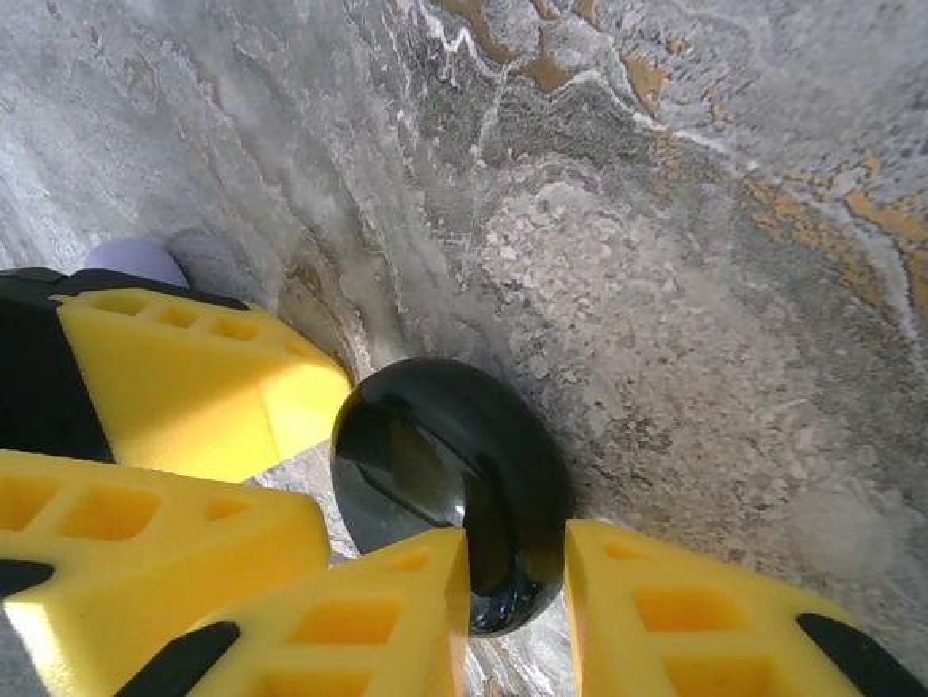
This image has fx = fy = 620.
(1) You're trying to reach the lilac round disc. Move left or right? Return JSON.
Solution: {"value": "left"}
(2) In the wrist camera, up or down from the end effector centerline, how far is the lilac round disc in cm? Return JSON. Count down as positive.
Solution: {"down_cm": -1.2}
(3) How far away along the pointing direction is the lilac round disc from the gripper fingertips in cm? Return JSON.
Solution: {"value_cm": 9.9}
